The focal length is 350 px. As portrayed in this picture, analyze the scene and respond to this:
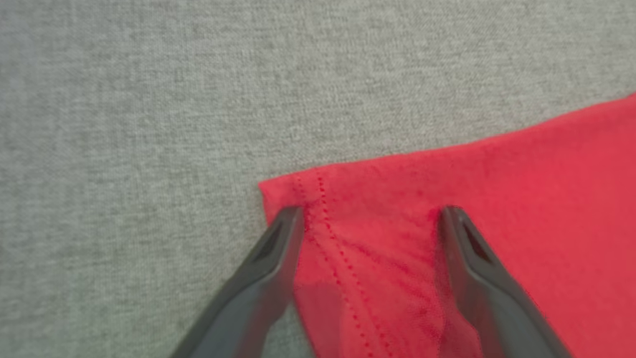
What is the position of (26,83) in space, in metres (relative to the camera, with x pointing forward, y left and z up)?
(0.097, 0.074, 0.024)

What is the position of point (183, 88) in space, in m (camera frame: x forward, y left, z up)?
(0.099, 0.035, 0.024)

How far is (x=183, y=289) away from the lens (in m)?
0.083

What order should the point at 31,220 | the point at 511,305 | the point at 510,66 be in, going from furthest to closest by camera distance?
the point at 510,66 → the point at 31,220 → the point at 511,305

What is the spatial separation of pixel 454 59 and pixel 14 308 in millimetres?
131

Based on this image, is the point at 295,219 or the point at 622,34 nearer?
the point at 295,219

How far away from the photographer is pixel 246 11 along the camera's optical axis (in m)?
0.107

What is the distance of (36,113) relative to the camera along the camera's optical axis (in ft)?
0.310

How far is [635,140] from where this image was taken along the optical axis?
0.350ft

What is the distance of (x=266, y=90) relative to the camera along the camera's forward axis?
101mm

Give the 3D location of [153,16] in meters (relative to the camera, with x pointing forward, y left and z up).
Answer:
(0.106, 0.046, 0.045)

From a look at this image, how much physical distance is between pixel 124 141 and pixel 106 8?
0.137ft

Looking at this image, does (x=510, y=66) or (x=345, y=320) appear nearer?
(x=345, y=320)

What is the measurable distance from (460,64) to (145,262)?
10.3cm

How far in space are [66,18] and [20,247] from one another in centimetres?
6.3

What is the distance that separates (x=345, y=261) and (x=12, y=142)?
0.283 ft

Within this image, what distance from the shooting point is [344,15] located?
10.9cm

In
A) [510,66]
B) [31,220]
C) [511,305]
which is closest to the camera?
[511,305]

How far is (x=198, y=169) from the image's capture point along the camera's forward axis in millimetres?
92

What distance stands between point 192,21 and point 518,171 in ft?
0.343

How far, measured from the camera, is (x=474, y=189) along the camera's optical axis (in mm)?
98

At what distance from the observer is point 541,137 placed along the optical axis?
0.104 metres
